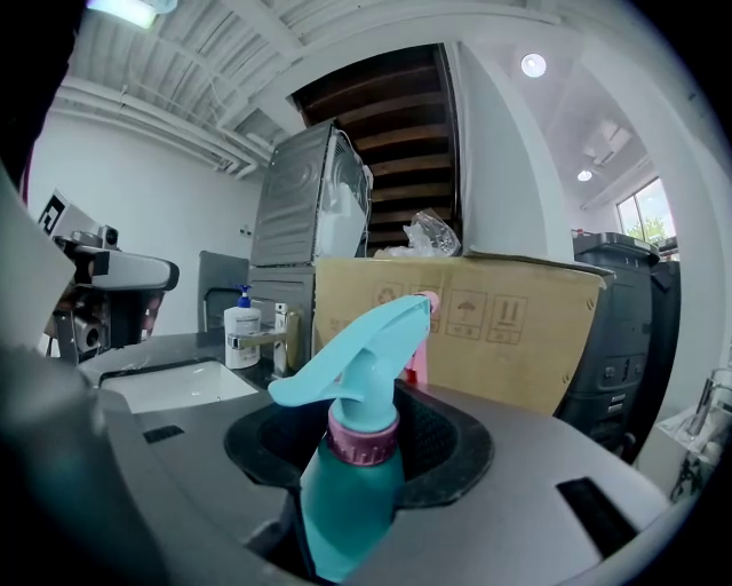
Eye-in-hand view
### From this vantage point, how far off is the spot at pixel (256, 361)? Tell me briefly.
It's roughly 14.9 inches from the lens.

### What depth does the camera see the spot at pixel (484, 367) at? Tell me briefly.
About 8.4 inches.

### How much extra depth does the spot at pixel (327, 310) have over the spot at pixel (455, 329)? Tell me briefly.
The gap is 4.5 inches.

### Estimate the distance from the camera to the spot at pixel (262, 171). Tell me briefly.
The camera is 80.6 inches from the spot at pixel (262, 171).

